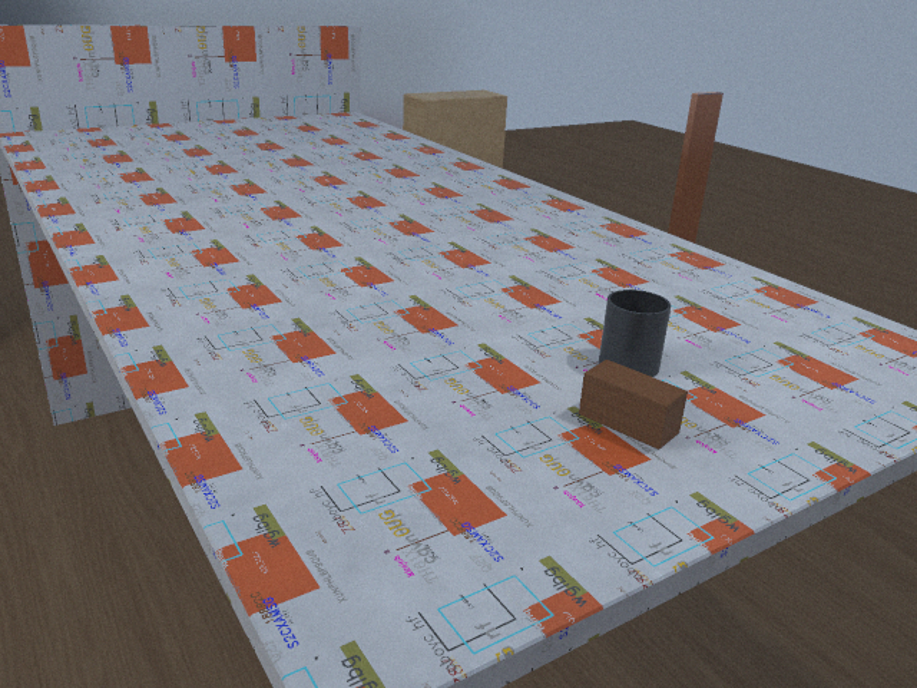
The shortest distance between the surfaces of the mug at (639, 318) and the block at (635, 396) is 0.060 metres.
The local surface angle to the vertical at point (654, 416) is 0°.
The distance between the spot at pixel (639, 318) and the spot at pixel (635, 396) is 0.123 metres.
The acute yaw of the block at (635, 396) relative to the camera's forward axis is 50°.
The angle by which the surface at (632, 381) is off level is 1°.
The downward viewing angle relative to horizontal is 26°.
